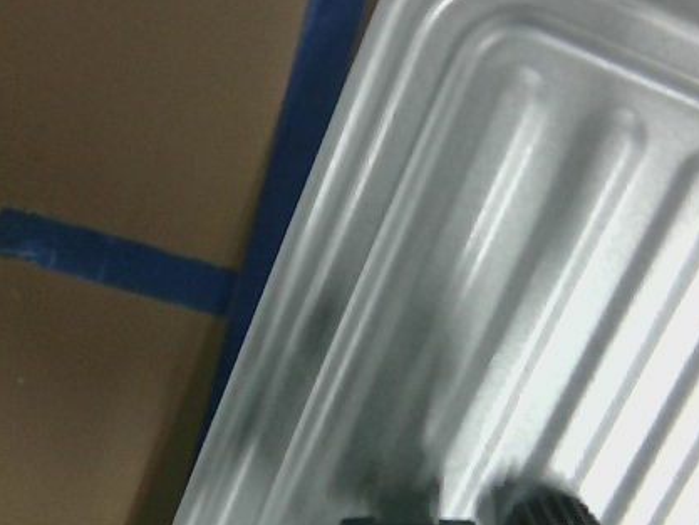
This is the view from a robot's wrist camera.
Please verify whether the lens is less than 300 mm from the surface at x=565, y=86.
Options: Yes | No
Yes
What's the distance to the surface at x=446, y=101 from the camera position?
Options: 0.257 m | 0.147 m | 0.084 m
0.147 m
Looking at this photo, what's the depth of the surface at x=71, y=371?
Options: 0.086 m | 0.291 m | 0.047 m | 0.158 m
0.158 m
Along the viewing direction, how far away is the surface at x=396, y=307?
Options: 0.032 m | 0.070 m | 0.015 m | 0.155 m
0.155 m
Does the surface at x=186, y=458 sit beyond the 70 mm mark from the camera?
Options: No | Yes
Yes
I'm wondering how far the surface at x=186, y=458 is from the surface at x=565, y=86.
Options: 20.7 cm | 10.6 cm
10.6 cm
